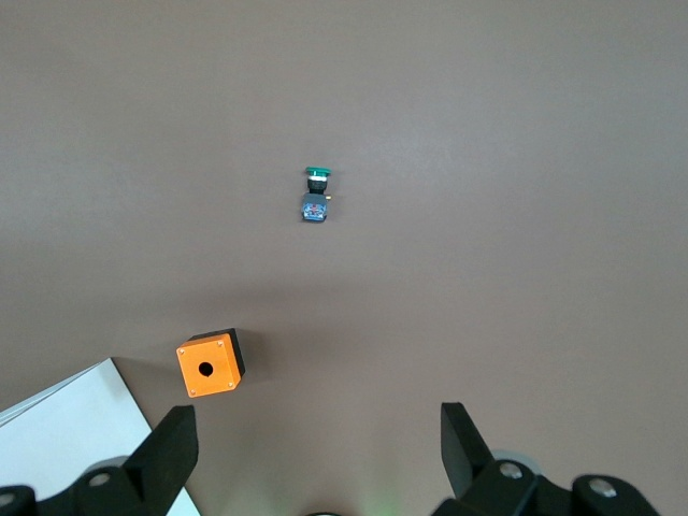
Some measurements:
What's the z-distance of the spot at pixel (177, 341) from the camera? Use a full sentence.
The distance from the camera to the spot at pixel (177, 341) comes out to 0.671 m.
Need depth of the spot at pixel (372, 313) from the camera. Use a full sentence.
Along the camera's viewing axis, the spot at pixel (372, 313) is 0.660 m out.
Report the depth value at the spot at pixel (303, 375). Use a full sentence.
The camera sees the spot at pixel (303, 375) at a depth of 0.676 m.
How far is it from the spot at pixel (177, 341) over to the spot at pixel (147, 182)? Use a full sentence.
The spot at pixel (177, 341) and the spot at pixel (147, 182) are 0.256 m apart.
Guess how far the spot at pixel (26, 45) is from the lens. Use a full sentence.
From the viewpoint of this photo, the spot at pixel (26, 45) is 0.615 m away.
Distance of the spot at pixel (26, 214) from the lens? Use a full sentence.
Along the camera's viewing axis, the spot at pixel (26, 214) is 0.648 m out.
I'm wondering how far the spot at pixel (303, 375) is from the spot at pixel (543, 461). Use a full sentence.
The segment joining the spot at pixel (543, 461) and the spot at pixel (303, 375) has a length of 0.426 m.
what is distance of the spot at pixel (147, 182) to the camera
Use a full sentence.
The camera sees the spot at pixel (147, 182) at a depth of 0.639 m.
